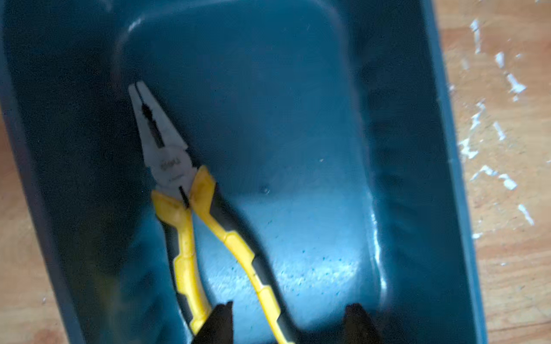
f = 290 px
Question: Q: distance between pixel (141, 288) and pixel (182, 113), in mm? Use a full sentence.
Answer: The vector from pixel (141, 288) to pixel (182, 113) has a length of 92 mm.

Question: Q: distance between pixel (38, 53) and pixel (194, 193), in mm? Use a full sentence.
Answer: The vector from pixel (38, 53) to pixel (194, 193) has a length of 88 mm.

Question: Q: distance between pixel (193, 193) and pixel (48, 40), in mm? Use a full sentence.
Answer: The vector from pixel (193, 193) to pixel (48, 40) has a length of 90 mm.

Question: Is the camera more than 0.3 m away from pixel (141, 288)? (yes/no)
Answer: no

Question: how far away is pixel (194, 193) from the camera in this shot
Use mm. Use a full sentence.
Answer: Pixel (194, 193) appears at a camera distance of 156 mm.

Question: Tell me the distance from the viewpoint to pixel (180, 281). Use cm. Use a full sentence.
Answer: Pixel (180, 281) is at a depth of 16.3 cm.

